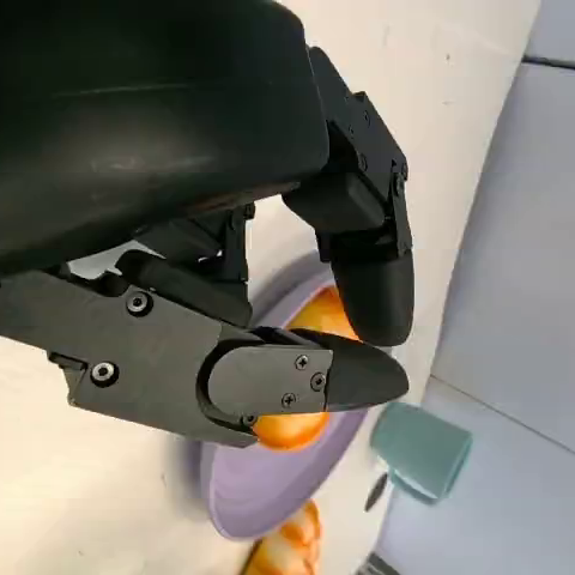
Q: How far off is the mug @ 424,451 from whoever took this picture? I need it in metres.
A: about 0.497 m
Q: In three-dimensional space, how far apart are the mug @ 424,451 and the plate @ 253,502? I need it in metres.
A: about 0.226 m
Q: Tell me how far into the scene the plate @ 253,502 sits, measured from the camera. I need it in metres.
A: about 0.331 m
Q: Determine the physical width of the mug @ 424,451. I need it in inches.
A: about 4.0 in
